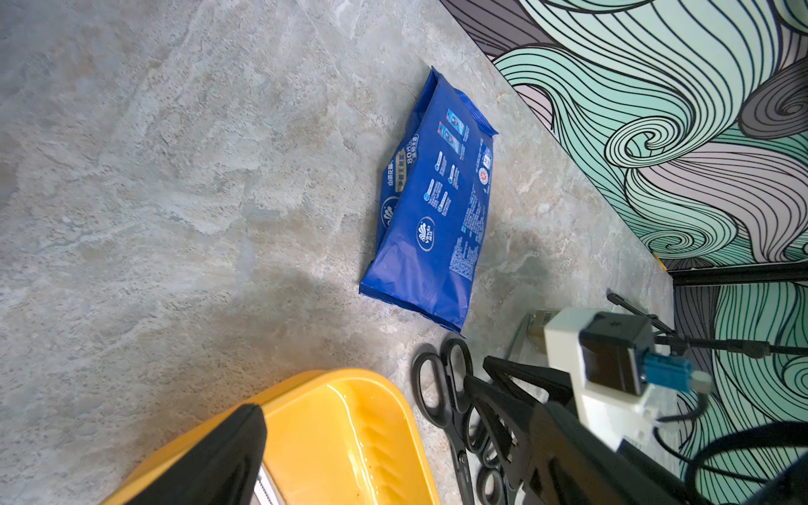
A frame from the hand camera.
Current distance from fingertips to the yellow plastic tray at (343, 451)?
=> Around 151mm.
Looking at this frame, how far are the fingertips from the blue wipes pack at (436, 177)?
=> Around 193mm.
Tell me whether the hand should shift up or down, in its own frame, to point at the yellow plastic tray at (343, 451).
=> Down.
